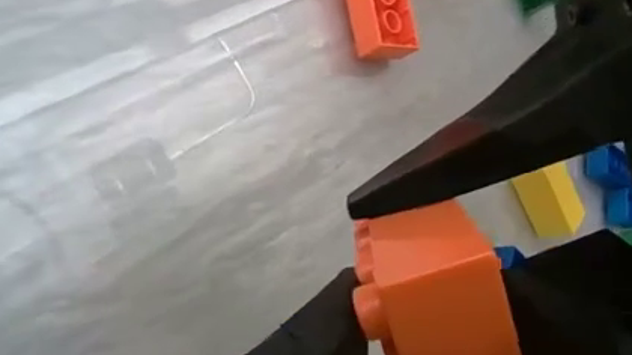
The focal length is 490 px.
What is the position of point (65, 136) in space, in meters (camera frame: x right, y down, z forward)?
(-0.092, -0.015, 0.193)

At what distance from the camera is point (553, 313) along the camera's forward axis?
7.4cm

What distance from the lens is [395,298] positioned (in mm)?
77

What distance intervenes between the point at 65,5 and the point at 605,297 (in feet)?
0.700

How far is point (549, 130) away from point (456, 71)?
25.5 cm

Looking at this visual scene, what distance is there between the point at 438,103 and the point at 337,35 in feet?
0.282

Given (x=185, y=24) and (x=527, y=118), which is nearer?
(x=527, y=118)

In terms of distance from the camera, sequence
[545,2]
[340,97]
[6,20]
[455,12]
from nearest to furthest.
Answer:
1. [6,20]
2. [340,97]
3. [455,12]
4. [545,2]

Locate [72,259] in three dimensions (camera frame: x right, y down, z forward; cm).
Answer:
(-8.8, 3.0, 18.6)

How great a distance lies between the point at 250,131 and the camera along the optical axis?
0.237m

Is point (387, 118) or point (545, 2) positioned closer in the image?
point (387, 118)

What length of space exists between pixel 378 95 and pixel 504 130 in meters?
0.192

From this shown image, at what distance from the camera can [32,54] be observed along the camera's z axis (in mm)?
193

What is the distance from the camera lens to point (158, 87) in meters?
0.217

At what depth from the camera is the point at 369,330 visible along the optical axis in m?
0.079

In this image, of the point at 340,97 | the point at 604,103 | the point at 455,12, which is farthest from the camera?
the point at 455,12

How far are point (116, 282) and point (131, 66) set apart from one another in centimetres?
8.7

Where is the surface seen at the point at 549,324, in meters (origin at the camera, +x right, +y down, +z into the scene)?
(0.036, 0.023, 0.070)

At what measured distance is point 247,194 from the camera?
0.756ft

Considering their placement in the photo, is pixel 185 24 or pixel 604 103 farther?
pixel 185 24

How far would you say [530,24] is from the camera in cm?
41.2

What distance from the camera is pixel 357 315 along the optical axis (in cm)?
7.9

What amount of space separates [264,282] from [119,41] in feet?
0.387
